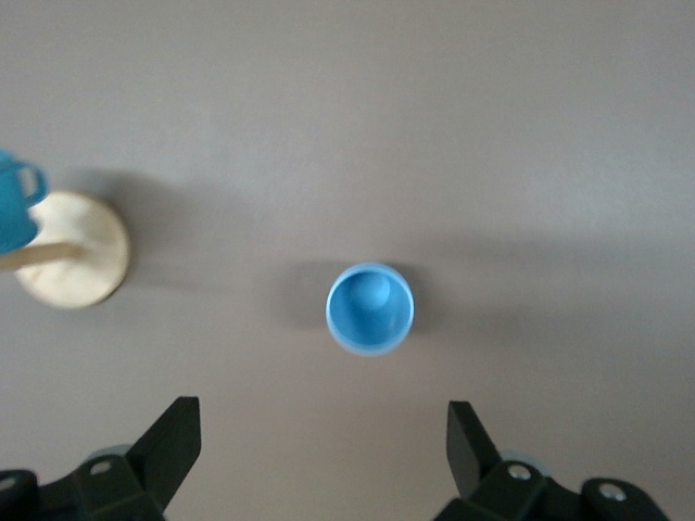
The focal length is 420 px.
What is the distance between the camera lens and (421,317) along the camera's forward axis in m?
0.480

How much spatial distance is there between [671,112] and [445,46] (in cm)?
24.9

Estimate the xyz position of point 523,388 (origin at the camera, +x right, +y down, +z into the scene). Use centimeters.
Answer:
(20.2, 14.3, 48.8)

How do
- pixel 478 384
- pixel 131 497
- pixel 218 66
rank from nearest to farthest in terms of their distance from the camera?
pixel 131 497, pixel 218 66, pixel 478 384

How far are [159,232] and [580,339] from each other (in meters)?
0.494

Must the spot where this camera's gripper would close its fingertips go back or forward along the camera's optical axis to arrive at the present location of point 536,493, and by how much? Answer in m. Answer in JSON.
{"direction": "back", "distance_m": 0.067}

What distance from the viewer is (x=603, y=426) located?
0.493 metres

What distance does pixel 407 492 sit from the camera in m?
0.511

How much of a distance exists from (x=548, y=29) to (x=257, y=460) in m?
0.584

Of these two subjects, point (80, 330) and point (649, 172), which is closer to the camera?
point (649, 172)

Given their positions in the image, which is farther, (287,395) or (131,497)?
(287,395)

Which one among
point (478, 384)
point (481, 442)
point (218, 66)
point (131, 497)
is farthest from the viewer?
point (478, 384)

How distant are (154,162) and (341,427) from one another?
1.217ft

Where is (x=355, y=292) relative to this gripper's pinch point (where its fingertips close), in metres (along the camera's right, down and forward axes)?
(0.016, -0.032, 0.309)

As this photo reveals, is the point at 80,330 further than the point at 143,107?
Yes

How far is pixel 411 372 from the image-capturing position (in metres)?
0.489

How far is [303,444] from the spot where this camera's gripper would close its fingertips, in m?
0.377

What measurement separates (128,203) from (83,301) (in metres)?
0.123

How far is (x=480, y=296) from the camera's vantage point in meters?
0.475

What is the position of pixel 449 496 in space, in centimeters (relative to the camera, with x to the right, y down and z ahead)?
(12.0, 28.4, 51.2)

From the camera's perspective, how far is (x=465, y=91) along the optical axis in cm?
44.3

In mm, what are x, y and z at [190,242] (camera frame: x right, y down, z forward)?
(-181, -25, 473)

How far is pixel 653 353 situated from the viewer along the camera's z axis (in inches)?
18.86

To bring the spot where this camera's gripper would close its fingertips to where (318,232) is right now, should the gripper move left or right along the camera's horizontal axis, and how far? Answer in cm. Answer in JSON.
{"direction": "left", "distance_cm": 2.5}

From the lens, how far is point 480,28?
1.425ft

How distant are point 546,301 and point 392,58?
31.5cm

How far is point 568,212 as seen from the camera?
45.9cm
